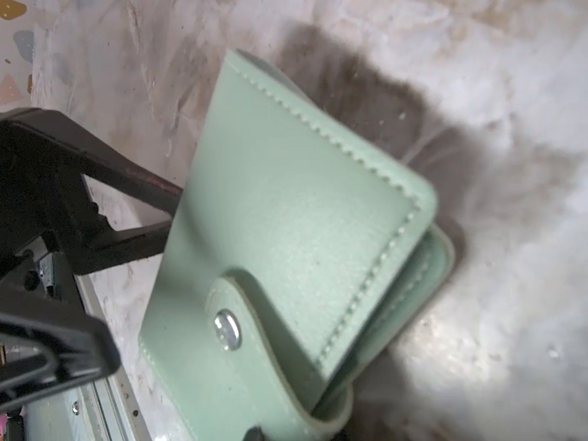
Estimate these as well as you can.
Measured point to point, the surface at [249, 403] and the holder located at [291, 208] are 1.8in apart.
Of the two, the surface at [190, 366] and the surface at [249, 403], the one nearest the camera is the surface at [249, 403].
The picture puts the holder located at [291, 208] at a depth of 3.0in.
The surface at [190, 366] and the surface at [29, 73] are 23.6in apart.
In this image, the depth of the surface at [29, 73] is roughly 21.1in.
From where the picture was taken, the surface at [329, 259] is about 2.8in away.
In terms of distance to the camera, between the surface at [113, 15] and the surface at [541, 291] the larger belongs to the surface at [113, 15].
